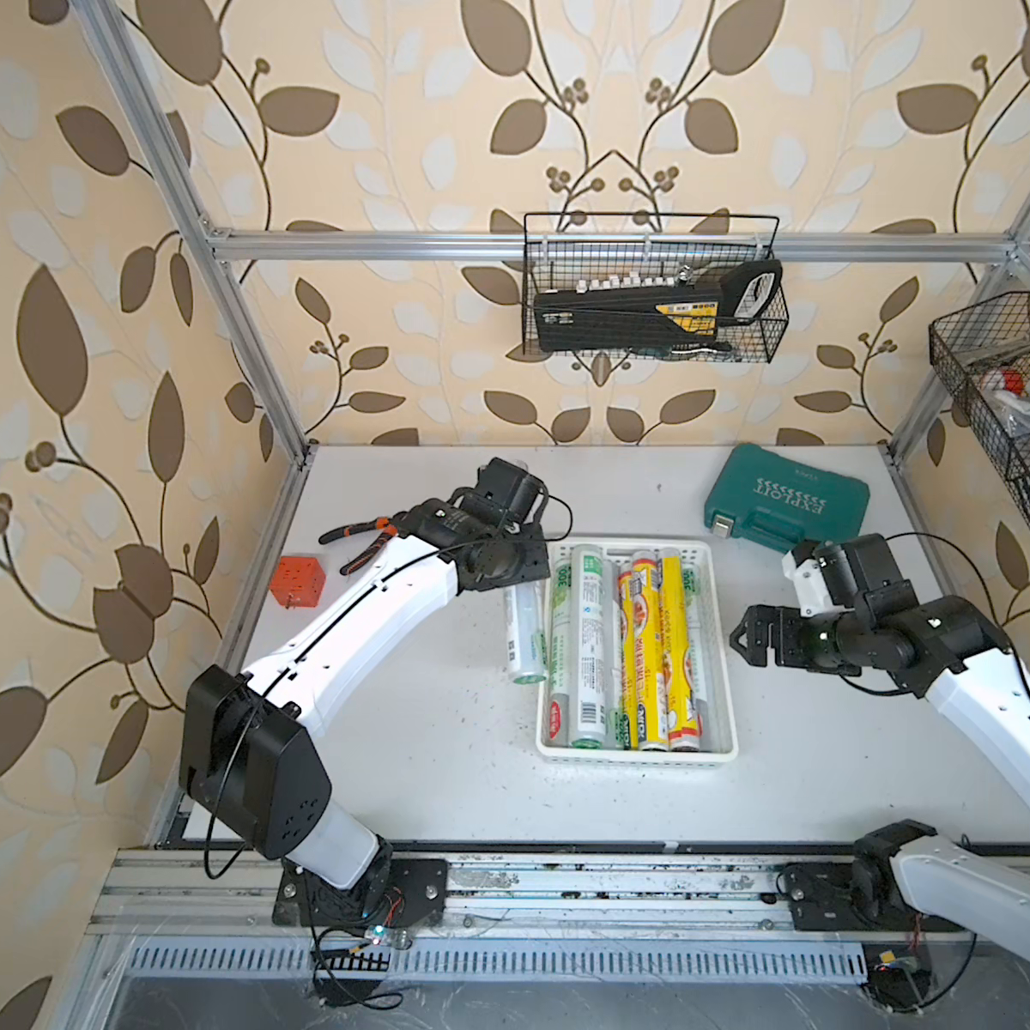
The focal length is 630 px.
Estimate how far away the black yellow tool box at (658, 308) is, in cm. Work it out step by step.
Endpoints: (655, 272), (661, 345)
Actual span ≈ 9.5 cm
Span in pixels = √((661 - 655)² + (345 - 272)²) = 73 px
Distance = focal length · actual span / span in pixels = 630 · 9.5 / 73 = 82.0 cm
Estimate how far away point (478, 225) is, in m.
0.93
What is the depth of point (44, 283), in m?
0.67
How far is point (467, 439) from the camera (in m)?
1.26
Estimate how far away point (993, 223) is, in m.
0.92
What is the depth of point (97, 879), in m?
0.77
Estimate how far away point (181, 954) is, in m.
0.72
